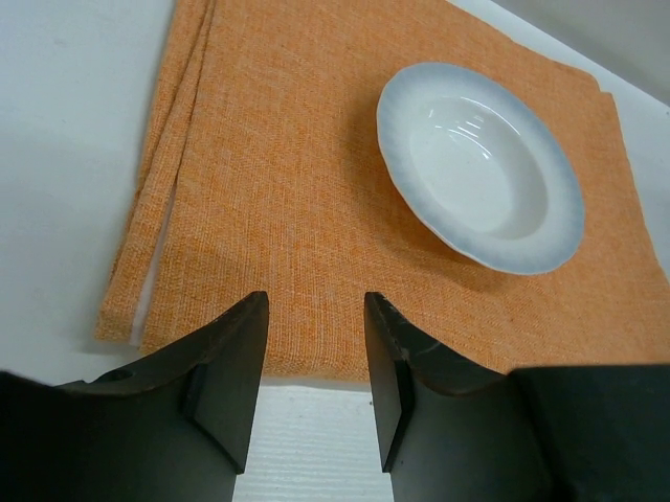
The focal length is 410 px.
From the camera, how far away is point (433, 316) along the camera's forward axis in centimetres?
25.8

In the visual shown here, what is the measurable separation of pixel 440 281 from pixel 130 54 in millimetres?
244

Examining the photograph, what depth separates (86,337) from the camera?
18.8 cm

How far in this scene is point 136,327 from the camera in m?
0.177

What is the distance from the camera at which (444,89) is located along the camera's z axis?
320 millimetres

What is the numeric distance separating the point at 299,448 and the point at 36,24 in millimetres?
279

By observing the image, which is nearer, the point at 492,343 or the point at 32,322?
the point at 32,322

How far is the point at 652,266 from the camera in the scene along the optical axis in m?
0.388

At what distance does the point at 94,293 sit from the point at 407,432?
7.00 inches

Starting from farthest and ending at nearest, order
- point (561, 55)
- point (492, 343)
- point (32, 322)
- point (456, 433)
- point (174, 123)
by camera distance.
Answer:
point (561, 55), point (492, 343), point (174, 123), point (32, 322), point (456, 433)

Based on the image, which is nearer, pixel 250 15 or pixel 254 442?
pixel 254 442

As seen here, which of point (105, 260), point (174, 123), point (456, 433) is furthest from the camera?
point (174, 123)

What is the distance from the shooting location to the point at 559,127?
41.8cm

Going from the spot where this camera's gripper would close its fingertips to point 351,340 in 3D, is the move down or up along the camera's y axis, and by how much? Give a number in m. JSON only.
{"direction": "down", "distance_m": 0.030}

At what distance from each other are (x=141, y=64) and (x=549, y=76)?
406 millimetres

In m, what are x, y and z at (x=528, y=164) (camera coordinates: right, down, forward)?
(0.157, -0.076, 0.336)

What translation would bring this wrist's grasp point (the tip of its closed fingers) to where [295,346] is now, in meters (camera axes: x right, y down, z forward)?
(-0.016, 0.030, 0.061)

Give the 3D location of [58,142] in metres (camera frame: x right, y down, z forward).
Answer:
(-0.148, -0.060, 0.214)

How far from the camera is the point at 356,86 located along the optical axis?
1.040 ft

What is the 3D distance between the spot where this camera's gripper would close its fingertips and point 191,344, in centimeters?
6.2

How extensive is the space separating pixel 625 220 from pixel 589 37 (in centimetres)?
31.4

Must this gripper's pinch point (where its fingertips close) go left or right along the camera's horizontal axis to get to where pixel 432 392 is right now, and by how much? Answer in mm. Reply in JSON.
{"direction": "right", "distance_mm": 19}

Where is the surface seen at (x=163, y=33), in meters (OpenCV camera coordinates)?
(-0.115, -0.148, 0.269)

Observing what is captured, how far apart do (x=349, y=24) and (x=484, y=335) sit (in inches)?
10.57

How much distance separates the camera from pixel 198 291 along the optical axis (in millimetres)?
194

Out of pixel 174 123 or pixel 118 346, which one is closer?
pixel 118 346

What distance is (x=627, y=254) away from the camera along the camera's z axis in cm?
39.0
